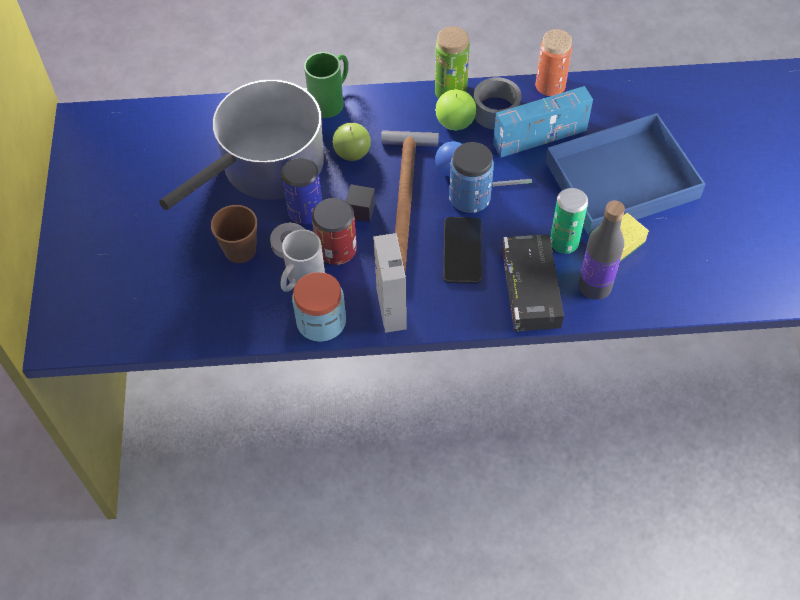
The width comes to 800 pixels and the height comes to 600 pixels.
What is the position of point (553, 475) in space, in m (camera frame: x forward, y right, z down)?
(2.475, 0.352, 0.402)

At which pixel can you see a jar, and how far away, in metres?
(319,306), 1.799 metres

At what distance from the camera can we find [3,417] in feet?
8.436

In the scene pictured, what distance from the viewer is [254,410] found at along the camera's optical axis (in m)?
2.572

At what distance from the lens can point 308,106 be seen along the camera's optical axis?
6.754 ft

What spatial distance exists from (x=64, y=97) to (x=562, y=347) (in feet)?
5.246

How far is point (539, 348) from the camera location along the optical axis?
8.698 ft

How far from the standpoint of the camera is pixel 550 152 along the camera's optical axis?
6.685ft

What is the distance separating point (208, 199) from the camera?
6.704 ft

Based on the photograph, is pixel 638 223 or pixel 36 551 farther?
pixel 36 551

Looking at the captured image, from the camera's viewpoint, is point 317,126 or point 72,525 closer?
point 317,126

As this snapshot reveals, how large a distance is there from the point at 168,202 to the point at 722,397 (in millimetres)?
1425

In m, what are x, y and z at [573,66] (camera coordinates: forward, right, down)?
(3.144, 0.505, -0.680)

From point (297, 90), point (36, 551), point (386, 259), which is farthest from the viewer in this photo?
point (36, 551)

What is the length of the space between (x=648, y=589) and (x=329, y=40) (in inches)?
71.33

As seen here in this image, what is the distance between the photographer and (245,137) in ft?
6.947

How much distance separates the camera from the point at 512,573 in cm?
235.6

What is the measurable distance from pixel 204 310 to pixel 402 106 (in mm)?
591
